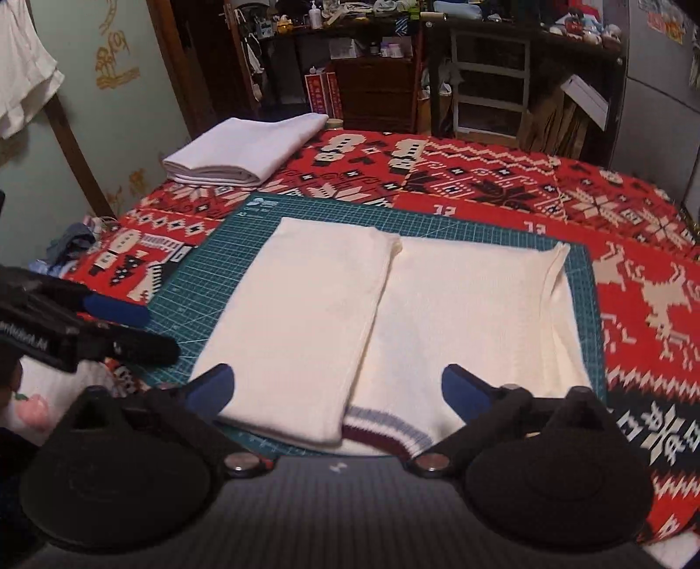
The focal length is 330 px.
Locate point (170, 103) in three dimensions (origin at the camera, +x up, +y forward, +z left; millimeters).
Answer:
(1047, 1447, 946)

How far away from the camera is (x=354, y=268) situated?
295mm

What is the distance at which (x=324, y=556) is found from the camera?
0.03 metres

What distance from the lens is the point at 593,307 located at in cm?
23.5

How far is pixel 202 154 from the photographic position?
53.1 cm

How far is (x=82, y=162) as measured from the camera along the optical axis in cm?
110.9

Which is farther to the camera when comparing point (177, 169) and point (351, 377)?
point (177, 169)

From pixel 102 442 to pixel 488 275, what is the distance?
28.4 centimetres

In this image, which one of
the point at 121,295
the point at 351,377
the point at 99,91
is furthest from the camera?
the point at 99,91

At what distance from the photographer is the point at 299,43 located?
6.272ft

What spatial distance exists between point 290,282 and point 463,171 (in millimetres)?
315

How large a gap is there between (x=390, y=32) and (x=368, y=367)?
6.201 feet

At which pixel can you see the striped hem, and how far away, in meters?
(385, 427), 0.198 meters

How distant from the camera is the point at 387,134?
1.834 ft

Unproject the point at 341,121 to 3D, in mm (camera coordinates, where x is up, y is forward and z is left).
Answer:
(1060, 1890, -29)

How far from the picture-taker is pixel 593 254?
280 mm

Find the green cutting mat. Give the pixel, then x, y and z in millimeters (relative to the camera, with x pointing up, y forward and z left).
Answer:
[210,280], at (8, 338, 139)

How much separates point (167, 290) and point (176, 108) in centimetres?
172.0

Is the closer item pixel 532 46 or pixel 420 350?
pixel 420 350
